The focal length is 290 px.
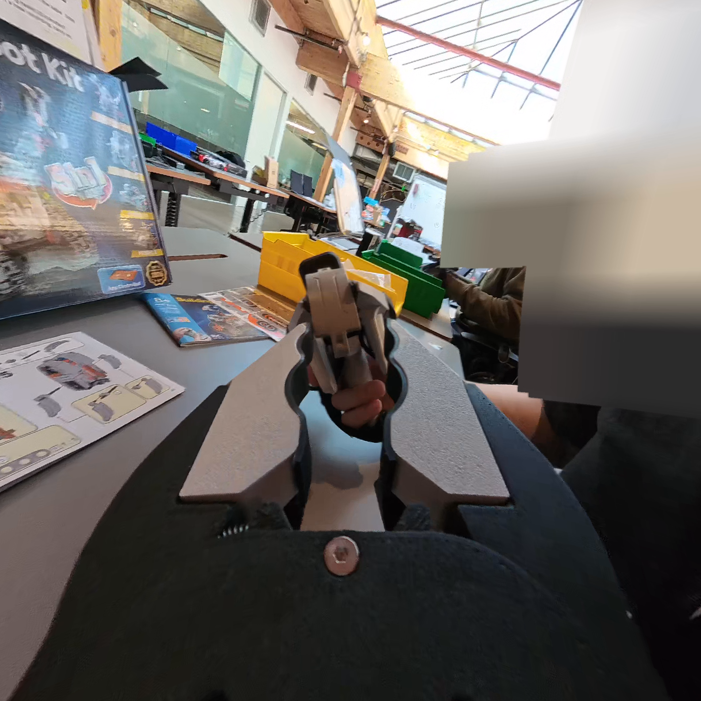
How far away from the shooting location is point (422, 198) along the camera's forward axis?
3671 mm

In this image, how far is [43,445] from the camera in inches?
7.39

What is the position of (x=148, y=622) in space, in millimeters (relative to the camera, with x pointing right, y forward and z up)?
(-30, 43, -40)

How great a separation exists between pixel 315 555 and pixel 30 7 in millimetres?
556

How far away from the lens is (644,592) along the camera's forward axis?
0.597 ft

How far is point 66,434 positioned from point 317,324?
0.196 m

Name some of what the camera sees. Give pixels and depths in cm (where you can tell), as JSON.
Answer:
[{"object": "kit box", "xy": [76, 182], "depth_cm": 28.2}, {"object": "green bin", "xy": [409, 276]}, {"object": "instruction sheet", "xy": [76, 394], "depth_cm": 22.9}, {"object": "grey table", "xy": [57, 531], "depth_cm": 15.8}, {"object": "small grey brick assembly", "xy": [333, 311], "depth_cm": 15.3}, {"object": "yellow bin", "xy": [288, 265], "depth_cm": 56.1}]

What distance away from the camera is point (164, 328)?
0.350 meters

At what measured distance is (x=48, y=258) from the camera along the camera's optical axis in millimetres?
265

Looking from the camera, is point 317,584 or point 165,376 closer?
point 317,584

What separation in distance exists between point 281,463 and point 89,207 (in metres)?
0.374

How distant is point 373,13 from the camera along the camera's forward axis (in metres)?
4.915

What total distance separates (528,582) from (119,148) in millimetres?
470

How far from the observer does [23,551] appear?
14.7 centimetres

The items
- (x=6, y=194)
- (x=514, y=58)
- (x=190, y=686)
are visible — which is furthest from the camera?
(x=514, y=58)

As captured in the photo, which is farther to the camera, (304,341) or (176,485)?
(304,341)

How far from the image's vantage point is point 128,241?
336 mm

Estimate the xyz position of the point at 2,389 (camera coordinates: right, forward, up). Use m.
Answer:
(-0.248, 0.210, -0.028)
